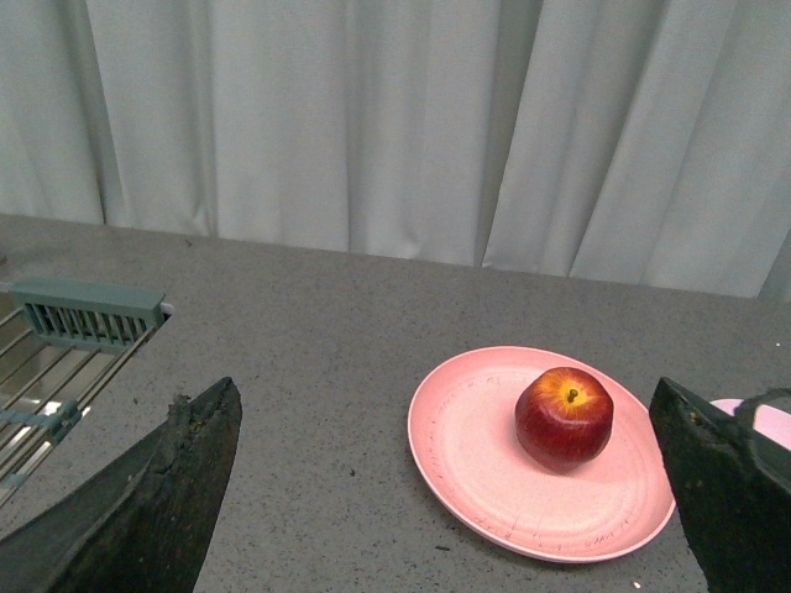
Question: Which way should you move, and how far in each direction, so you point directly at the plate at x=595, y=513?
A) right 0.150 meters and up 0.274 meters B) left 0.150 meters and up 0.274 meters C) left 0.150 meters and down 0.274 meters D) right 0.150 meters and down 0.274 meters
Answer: D

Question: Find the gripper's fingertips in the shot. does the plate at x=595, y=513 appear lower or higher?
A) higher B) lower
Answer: B

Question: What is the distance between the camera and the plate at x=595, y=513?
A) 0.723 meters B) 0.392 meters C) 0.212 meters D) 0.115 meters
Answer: B

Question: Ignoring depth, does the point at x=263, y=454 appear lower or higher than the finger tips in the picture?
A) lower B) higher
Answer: A

